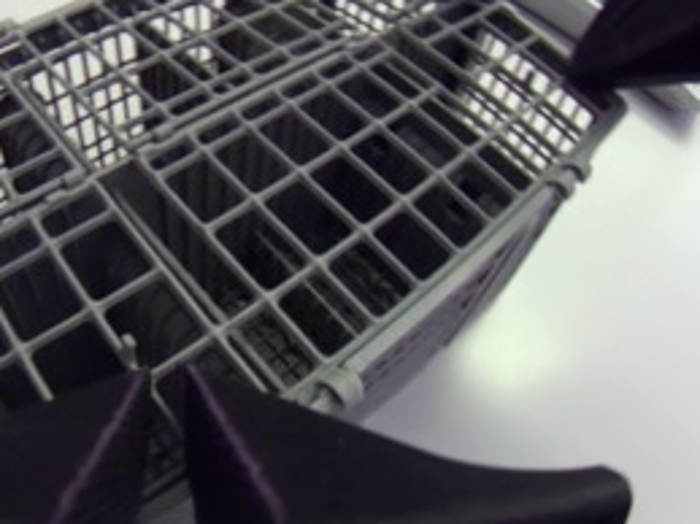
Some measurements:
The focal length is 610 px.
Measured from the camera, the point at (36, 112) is 0.15 m away.
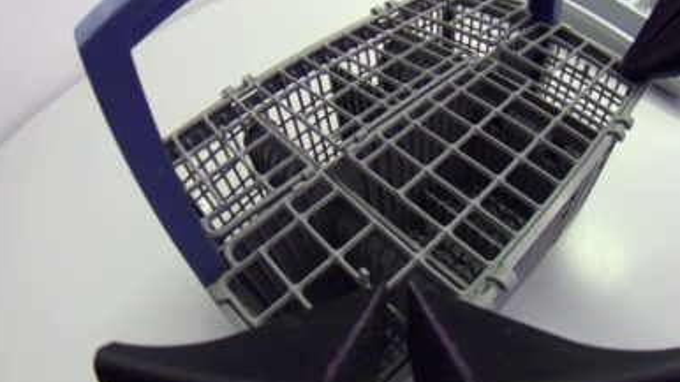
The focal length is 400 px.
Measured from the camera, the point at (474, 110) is 0.18 m away.
